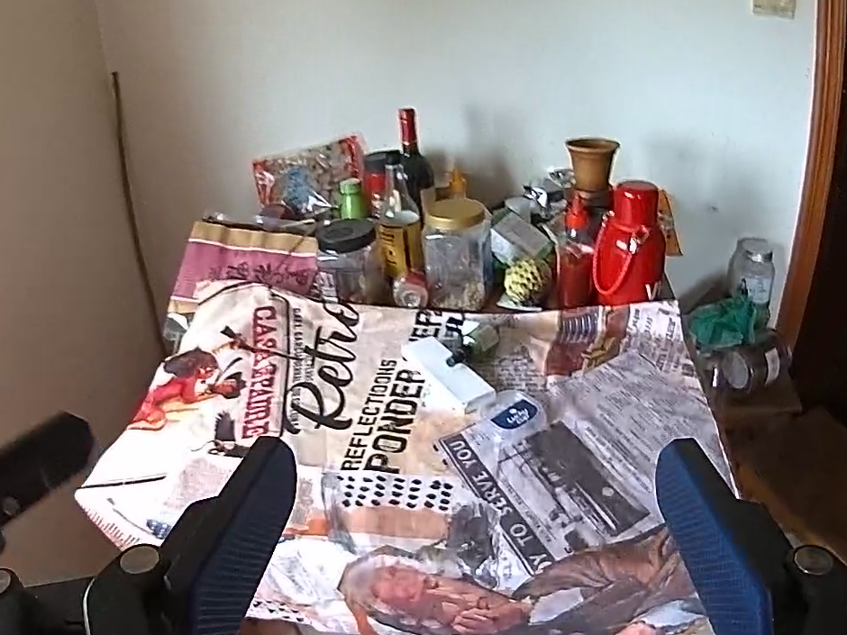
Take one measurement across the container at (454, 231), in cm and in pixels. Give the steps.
Actual size ~ 10.1 cm
Opposite edges: (423, 257), (490, 251)
Size in pixels = sqrt((490 - 423)**2 + (257 - 251)**2) = 67 px
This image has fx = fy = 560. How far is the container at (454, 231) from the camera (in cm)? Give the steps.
Distance = focal length * actual size / size in pixels = 560 * 10.1 / 67 = 84.4 cm
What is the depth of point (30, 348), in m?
0.83
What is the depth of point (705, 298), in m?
1.14
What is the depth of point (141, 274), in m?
1.19
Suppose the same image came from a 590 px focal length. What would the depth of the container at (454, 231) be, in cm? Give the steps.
Distance = focal length * actual size / size in pixels = 590 * 10.1 / 67 = 88.9 cm
